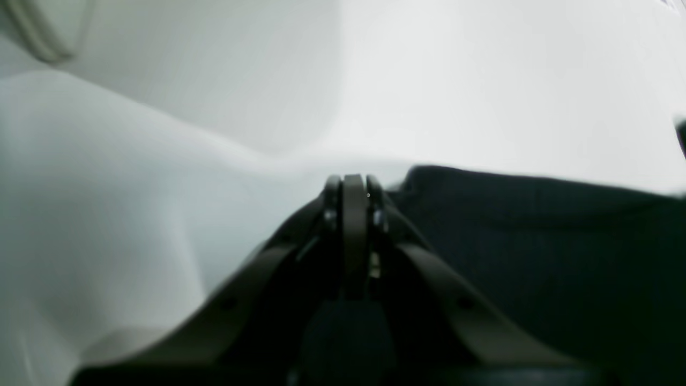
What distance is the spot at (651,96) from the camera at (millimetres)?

Roughly 273 mm.

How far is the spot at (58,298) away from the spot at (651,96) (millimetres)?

Estimated: 491 mm.

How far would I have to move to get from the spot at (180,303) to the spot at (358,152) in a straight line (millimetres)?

It's about 146 mm.

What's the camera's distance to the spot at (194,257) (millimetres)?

About 175 mm from the camera.

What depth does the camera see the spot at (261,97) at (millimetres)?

About 210 mm from the camera.

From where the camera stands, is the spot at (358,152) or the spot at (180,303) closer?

Looks like the spot at (180,303).

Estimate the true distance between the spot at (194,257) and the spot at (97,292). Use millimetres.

Straight line: 54 mm.

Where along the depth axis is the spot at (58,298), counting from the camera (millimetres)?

Estimated at 159 mm.

